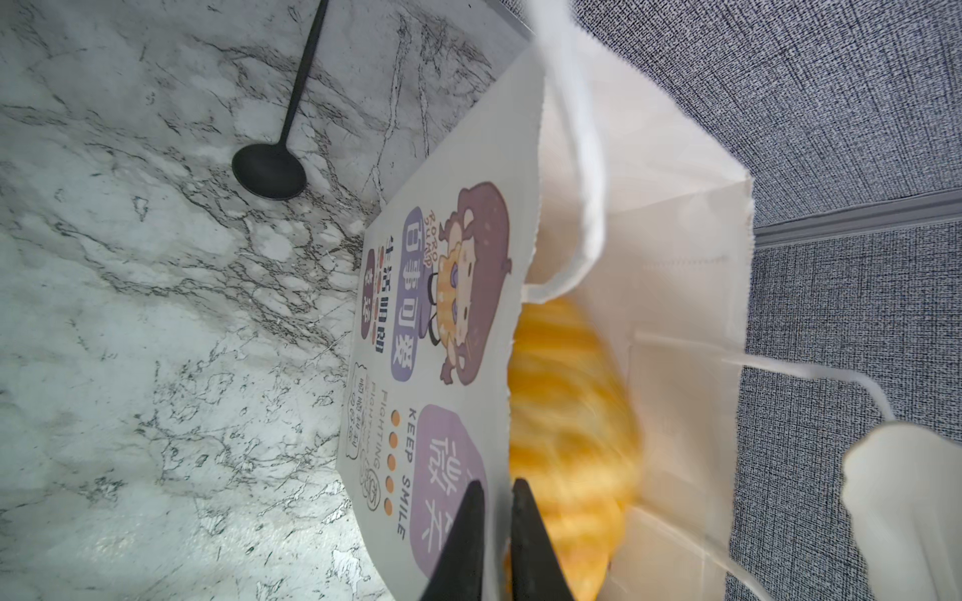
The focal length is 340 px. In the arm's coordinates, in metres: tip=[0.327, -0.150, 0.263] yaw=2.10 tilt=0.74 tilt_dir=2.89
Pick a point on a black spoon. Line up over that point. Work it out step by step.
Black spoon: at (268, 172)
Going straight down, the gripper lands at: (437, 457)
Offset right in the image ≈ -0.055 m
Offset up in the image ≈ 0.159 m
Image right, in the arm's axes = (cos(yaw), sin(yaw)) = (cos(2.10), sin(2.10)) = (-0.505, 0.863)
Image up, in the arm's axes = (-sin(yaw), cos(yaw)) = (-0.863, -0.505)
Move = offset right × image right + offset up × image up = -0.055 × (-0.505, 0.863) + 0.159 × (-0.863, -0.505) = (-0.109, -0.128) m
Goal = tip + move = (0.327, -0.150) + (-0.109, -0.128) = (0.218, -0.278) m
Distance to move = √((-0.109)² + (-0.128)²) = 0.168 m
Lined up to begin with (within 0.02 m)? 0.168 ≥ 0.02, so no
